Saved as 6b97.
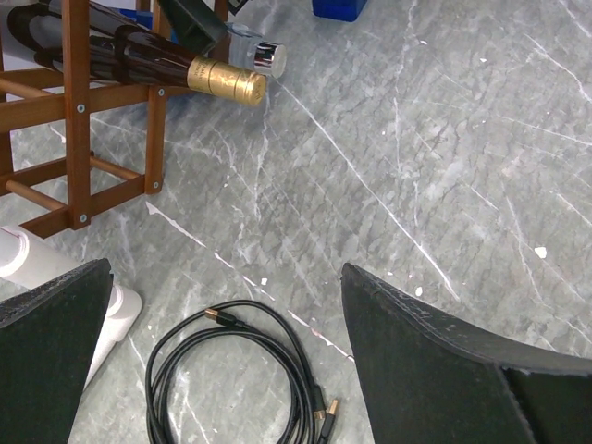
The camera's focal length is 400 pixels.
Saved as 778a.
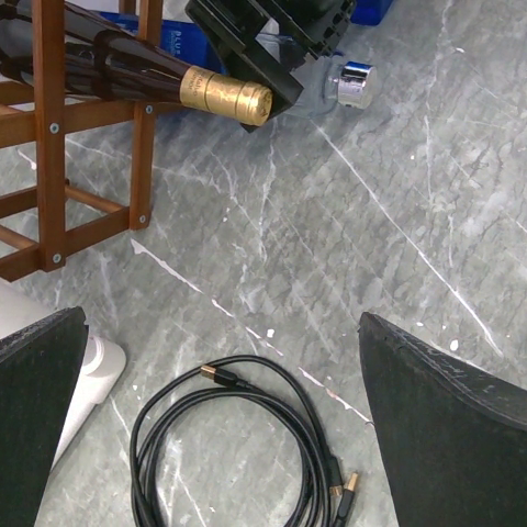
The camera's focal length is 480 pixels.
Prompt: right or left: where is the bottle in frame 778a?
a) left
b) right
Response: a

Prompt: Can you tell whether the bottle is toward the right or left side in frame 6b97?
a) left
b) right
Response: a

